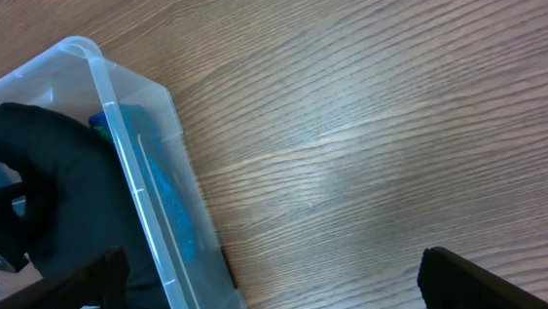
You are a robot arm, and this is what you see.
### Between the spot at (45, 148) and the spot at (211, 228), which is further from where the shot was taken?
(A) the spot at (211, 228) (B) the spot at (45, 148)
(A)

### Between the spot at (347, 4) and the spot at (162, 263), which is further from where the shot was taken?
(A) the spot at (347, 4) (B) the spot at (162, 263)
(A)

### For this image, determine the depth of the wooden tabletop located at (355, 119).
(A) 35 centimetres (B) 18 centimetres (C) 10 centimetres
(A)

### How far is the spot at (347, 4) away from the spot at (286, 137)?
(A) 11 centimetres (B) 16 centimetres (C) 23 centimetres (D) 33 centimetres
(B)

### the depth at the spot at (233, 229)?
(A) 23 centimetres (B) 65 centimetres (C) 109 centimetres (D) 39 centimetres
(D)

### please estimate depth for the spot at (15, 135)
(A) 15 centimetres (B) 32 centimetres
(B)

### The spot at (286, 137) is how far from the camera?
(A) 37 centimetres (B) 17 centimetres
(A)

